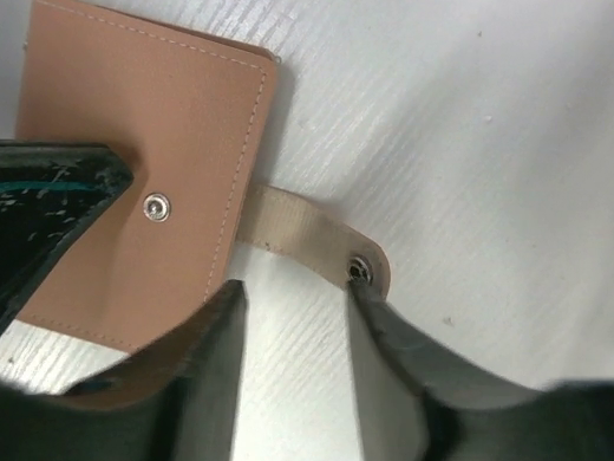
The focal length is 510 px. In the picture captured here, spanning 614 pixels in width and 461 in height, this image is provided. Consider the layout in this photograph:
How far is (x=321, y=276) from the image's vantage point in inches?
6.66

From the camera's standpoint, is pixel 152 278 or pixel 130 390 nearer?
pixel 130 390

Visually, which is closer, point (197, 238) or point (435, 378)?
point (435, 378)

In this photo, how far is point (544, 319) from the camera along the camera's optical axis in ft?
0.555

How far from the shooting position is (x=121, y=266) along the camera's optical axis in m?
0.165

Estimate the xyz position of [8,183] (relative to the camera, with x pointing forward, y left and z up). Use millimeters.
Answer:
(124, 73, 11)

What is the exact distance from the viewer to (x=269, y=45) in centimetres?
15.4

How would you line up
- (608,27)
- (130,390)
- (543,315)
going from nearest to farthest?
(130,390), (608,27), (543,315)

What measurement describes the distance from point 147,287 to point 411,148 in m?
0.096

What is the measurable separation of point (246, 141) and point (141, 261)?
0.053m

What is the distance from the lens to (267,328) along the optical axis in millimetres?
180

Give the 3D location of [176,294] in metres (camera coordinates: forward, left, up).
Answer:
(0.165, 0.042, -0.021)

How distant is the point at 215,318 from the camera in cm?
10.8

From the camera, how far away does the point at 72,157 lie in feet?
0.443

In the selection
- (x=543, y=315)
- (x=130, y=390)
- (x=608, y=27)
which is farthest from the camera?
(x=543, y=315)

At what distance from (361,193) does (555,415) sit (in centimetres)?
13.0

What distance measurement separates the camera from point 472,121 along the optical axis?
154mm

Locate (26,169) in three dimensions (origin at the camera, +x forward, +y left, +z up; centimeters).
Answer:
(12.6, 7.0, 1.5)

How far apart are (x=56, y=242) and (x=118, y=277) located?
31 millimetres

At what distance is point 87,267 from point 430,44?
0.128 meters

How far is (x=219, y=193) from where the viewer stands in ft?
0.509

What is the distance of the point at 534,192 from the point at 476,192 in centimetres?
1.7
